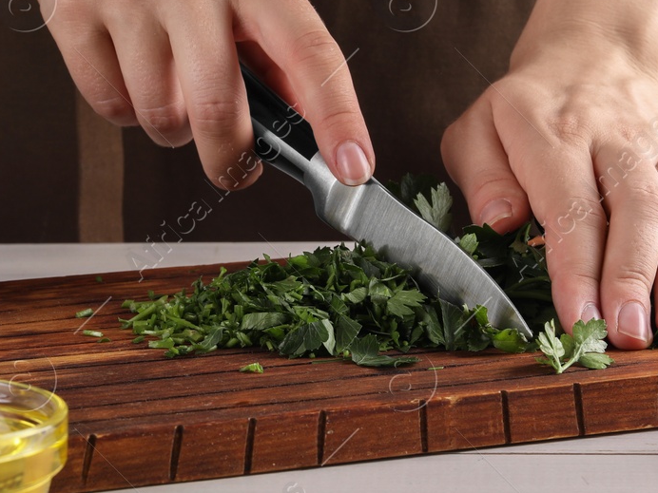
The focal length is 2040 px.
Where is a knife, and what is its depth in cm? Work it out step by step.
Position in the image: (372, 213)
Edge pixels: (241, 76), (531, 340)
Size in the image = sqrt((531 - 241)^2 + (340 - 76)^2) = 392 px
Actual size ≈ 19.6 cm
Depth = focal length * actual size / size in the image = 2040 * 19.6 / 392 = 102.0 cm
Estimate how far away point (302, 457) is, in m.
0.851
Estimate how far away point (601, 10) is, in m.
1.130
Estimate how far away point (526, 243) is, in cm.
105.7
